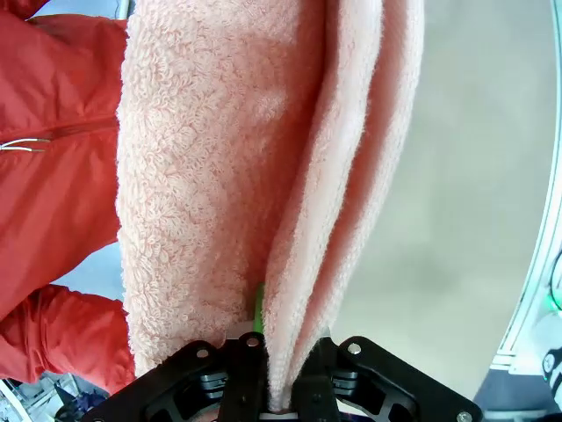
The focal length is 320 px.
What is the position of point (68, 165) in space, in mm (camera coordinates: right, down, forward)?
(-269, -63, 338)

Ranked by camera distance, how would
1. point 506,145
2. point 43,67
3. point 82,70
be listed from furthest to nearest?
point 506,145 → point 82,70 → point 43,67

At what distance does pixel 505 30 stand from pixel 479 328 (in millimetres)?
496

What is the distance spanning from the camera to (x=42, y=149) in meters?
0.296

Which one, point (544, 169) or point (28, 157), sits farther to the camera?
point (544, 169)

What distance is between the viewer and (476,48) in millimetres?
363

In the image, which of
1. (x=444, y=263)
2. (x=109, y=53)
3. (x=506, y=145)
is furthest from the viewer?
(x=444, y=263)

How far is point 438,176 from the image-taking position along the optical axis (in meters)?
0.434

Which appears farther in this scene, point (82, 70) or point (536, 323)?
point (536, 323)

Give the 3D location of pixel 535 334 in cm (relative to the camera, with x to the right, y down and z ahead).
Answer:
(59.3, 27.6, 53.4)

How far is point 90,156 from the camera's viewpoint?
0.364m

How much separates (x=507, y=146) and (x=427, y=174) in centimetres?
14.0

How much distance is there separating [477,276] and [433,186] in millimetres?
170

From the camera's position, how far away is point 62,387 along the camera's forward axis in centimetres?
261.1

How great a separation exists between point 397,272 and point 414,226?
0.082 meters

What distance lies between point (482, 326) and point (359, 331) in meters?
0.228

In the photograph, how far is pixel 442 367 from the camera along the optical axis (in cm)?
50.4

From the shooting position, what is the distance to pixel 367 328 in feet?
1.754

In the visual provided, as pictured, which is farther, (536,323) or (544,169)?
(536,323)

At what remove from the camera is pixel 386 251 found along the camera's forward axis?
489 mm

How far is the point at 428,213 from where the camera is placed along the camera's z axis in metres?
0.452

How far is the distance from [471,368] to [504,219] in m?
0.296

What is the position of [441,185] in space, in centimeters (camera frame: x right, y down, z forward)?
(24.1, -4.6, 43.6)
